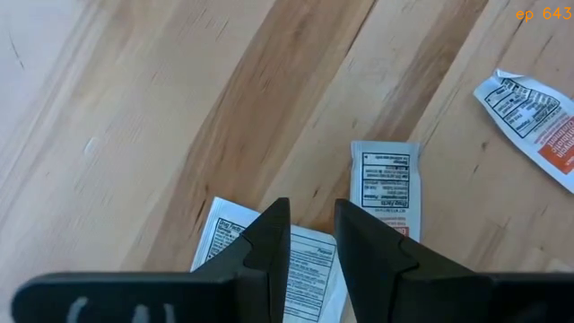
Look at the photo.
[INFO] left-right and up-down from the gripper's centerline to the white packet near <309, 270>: 1 millimeter to the left / 35 millimeters down.
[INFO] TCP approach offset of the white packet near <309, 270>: 11 millimeters.
